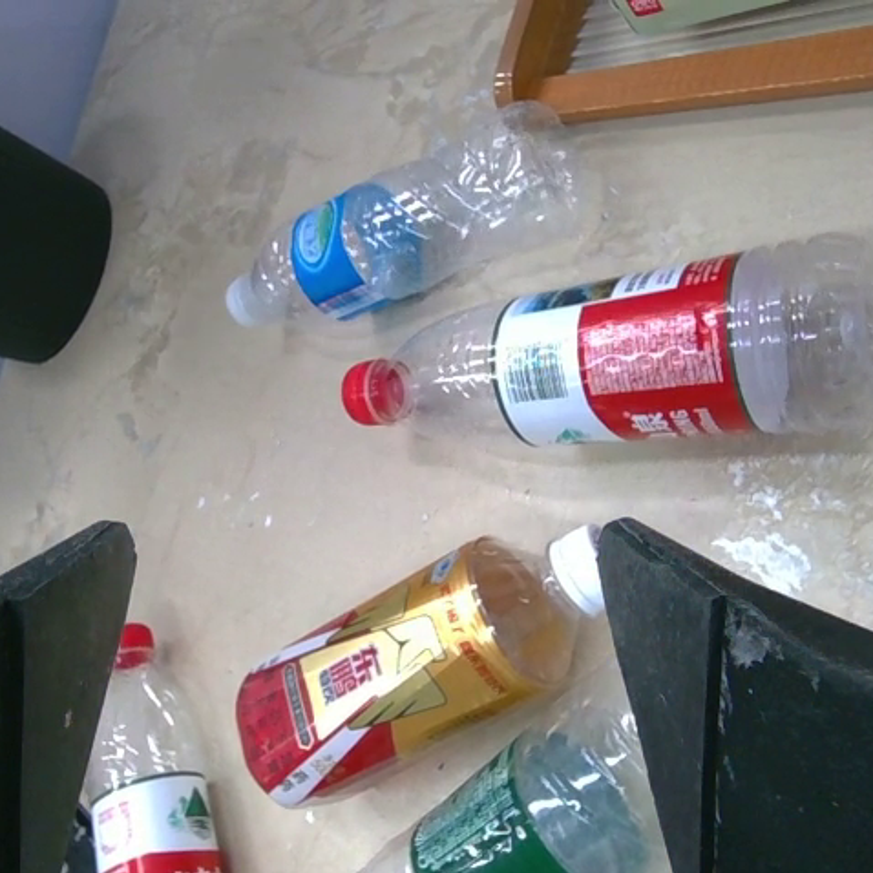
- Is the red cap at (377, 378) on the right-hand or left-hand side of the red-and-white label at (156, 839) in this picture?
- Right
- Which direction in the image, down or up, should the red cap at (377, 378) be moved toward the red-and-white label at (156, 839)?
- Down
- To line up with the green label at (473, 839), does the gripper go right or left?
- Right
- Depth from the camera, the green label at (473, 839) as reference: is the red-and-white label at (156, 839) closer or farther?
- Farther
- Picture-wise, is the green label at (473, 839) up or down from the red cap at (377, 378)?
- Down
